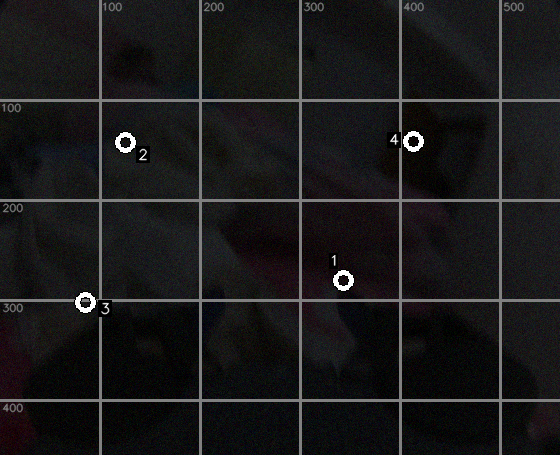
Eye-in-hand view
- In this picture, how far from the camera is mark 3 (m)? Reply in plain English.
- The range from the camera to mark 3 is 0.194 meters.
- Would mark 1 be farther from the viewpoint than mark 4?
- Nope.
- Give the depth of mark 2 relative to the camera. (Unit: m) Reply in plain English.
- Judging by eye, mark 2 is 0.351 meters from the camera.
